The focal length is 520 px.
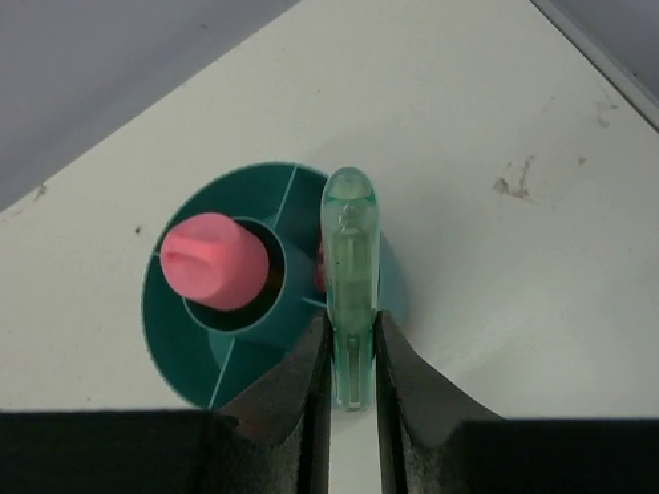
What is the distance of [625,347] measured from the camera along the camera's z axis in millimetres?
307

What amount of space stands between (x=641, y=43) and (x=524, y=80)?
0.083 m

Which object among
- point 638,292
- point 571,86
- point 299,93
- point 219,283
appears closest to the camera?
point 219,283

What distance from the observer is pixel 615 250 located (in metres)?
0.325

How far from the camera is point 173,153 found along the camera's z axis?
1.533 ft

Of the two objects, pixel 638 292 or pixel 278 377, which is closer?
pixel 278 377

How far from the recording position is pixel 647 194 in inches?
12.91

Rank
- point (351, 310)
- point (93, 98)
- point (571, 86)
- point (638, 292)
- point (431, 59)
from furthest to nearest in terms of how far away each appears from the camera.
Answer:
point (93, 98) → point (431, 59) → point (571, 86) → point (638, 292) → point (351, 310)

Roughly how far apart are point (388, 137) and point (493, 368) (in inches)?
7.40

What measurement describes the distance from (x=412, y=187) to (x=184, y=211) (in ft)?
0.532

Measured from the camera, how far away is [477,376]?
1.084ft

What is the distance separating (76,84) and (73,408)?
0.278m

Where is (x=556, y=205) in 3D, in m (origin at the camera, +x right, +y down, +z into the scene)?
(0.154, -0.028, 0.346)

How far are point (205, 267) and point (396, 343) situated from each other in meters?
0.139

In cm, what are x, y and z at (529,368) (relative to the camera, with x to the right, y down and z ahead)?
(12.6, 7.7, 32.2)

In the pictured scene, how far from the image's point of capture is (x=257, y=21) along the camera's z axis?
49.2 cm

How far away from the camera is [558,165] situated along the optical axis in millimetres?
353

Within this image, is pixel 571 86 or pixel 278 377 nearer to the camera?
pixel 278 377

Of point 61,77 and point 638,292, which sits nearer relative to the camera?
point 638,292

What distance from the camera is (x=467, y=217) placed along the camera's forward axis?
364 millimetres

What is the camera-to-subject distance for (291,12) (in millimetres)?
472

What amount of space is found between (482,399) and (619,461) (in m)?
0.316

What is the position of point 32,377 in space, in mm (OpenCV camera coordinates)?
(-247, 109, 446)
